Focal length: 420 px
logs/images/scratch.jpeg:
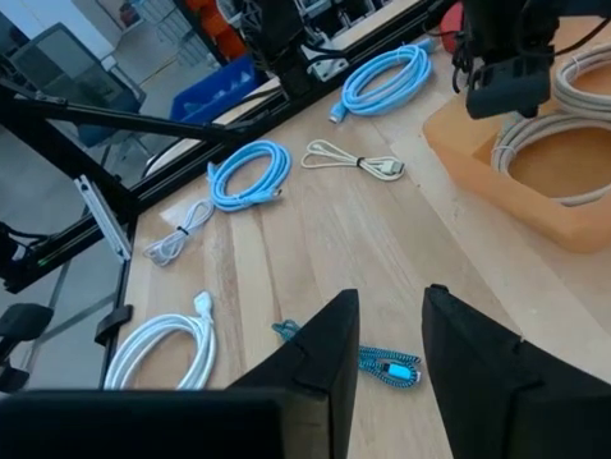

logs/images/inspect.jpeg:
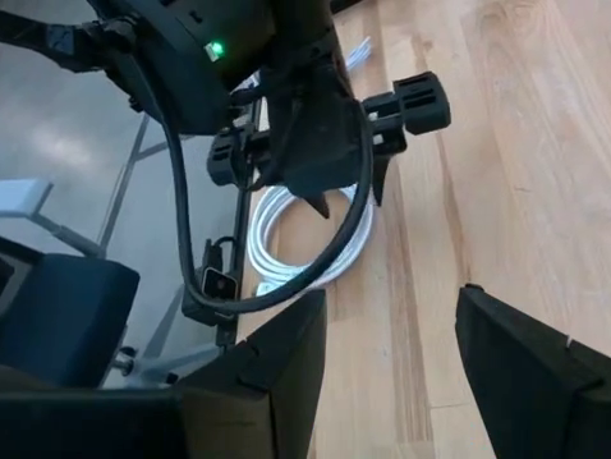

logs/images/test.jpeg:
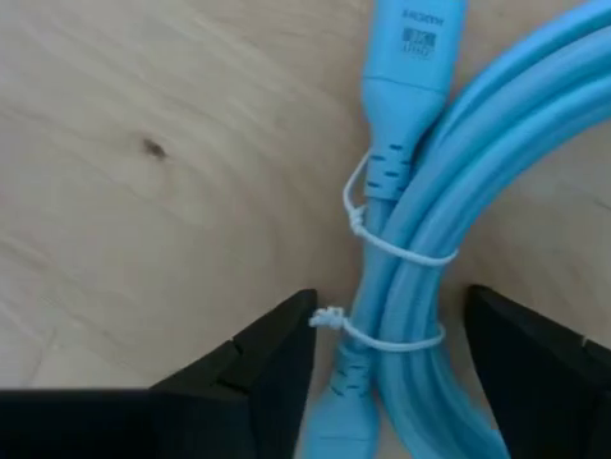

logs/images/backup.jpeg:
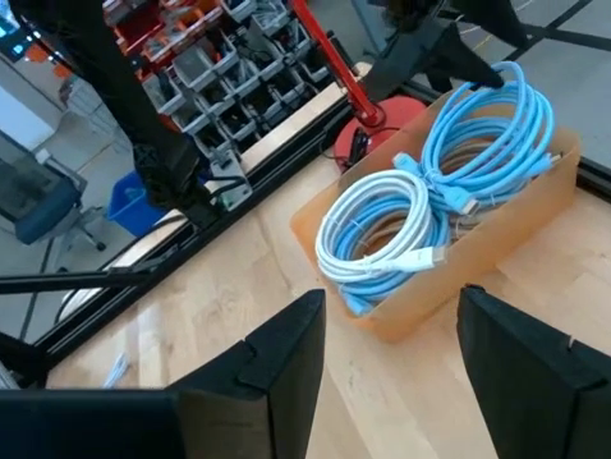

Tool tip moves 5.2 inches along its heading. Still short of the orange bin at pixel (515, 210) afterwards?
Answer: Yes.
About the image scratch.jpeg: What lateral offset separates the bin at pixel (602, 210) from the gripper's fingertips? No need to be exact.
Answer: 7 inches to the right.
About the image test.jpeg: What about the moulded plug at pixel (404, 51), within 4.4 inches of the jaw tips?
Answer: Yes.
